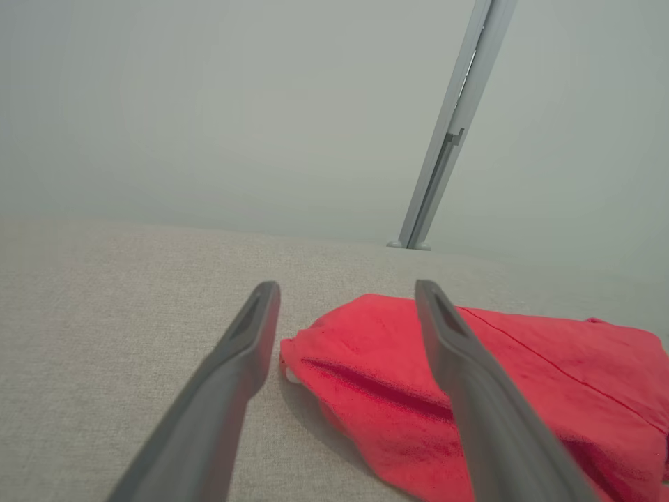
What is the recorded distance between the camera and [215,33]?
1.759 ft

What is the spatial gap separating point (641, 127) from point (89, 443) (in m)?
1.058

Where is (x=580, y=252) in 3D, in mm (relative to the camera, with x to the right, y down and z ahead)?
(675, 2, 891)

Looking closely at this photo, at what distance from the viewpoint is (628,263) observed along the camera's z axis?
93.8 cm

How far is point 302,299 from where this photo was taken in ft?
1.009

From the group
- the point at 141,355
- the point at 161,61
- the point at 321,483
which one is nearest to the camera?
the point at 321,483

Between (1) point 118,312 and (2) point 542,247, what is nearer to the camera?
(1) point 118,312

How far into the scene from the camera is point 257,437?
7.56 inches

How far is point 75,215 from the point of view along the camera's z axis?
2.086 feet

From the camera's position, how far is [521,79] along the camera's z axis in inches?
25.44

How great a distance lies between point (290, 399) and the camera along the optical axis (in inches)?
8.51

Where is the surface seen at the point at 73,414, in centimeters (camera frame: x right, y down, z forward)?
(-14.5, 9.1, 18.8)

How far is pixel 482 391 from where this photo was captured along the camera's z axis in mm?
65

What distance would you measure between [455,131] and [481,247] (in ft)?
1.001

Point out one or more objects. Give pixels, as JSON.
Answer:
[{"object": "garment", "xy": [520, 376]}]

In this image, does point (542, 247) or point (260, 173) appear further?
point (542, 247)

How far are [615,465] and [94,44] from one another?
740 mm

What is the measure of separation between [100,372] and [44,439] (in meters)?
0.045
